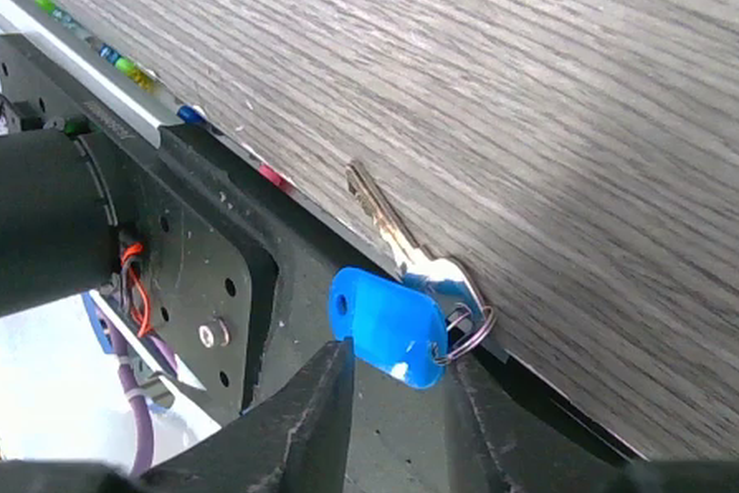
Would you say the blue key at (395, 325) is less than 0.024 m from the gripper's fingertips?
yep
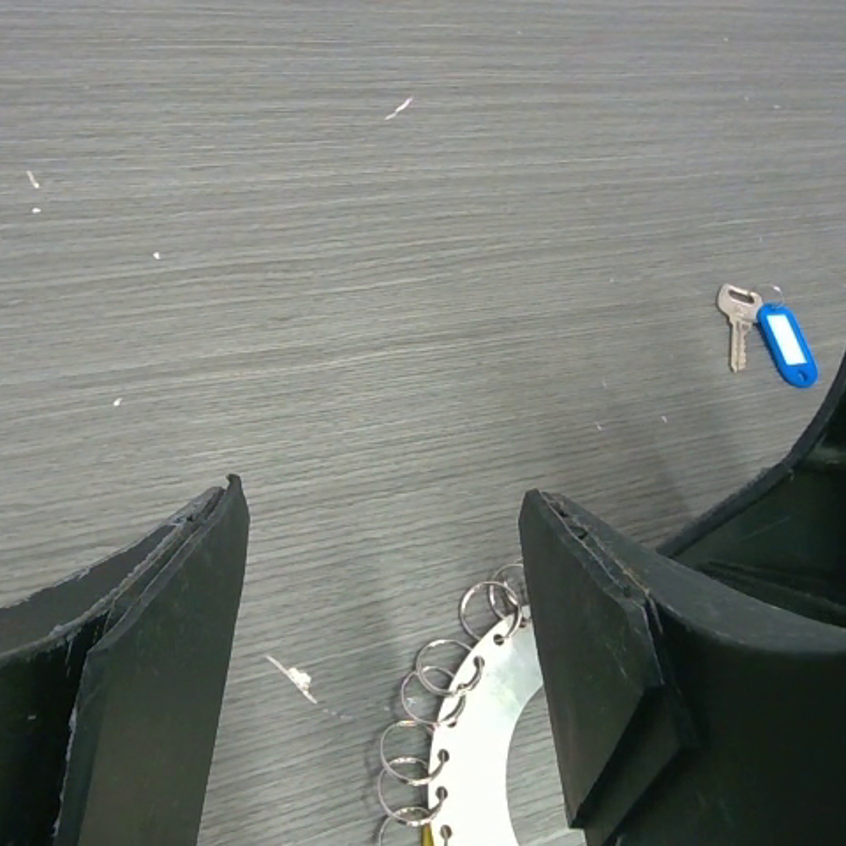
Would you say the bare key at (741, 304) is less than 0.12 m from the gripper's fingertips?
nope
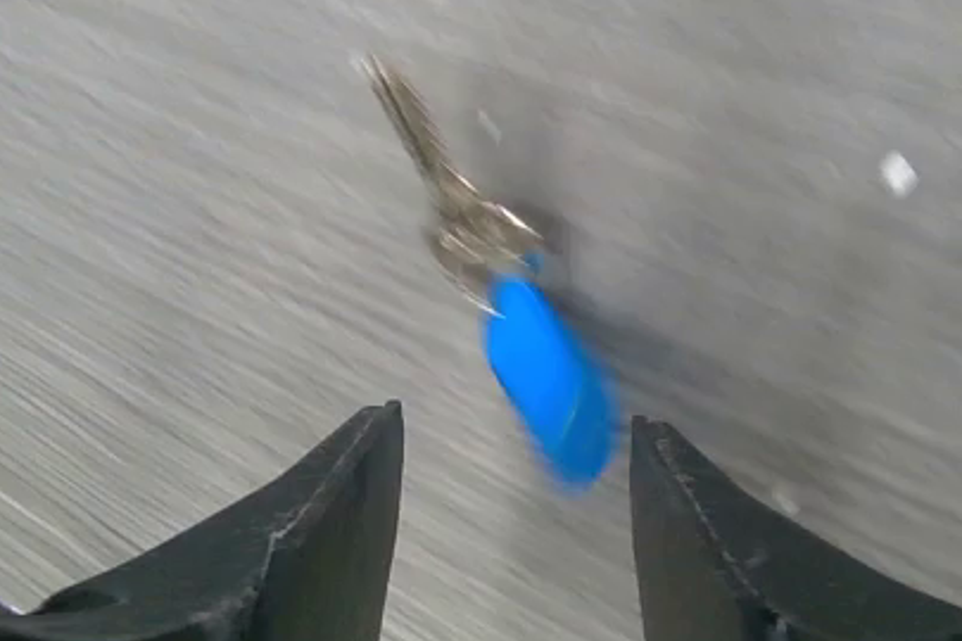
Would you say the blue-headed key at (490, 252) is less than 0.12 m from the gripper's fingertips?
yep
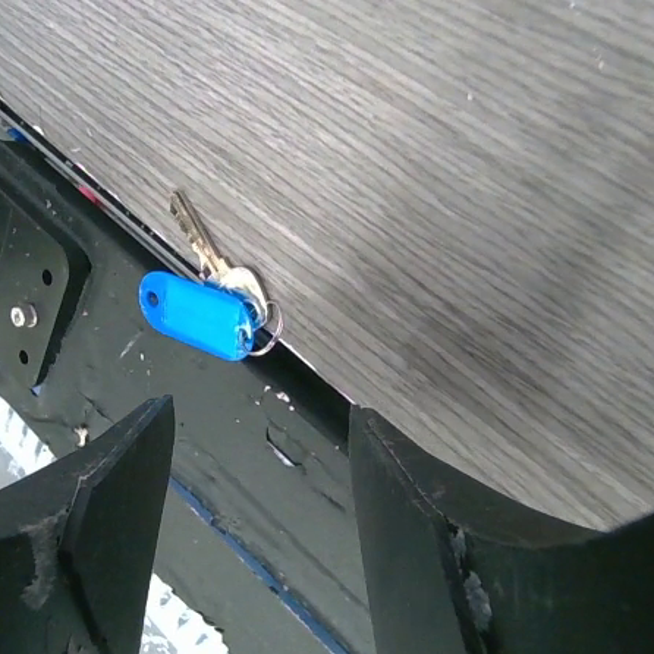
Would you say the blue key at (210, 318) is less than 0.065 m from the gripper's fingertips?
yep
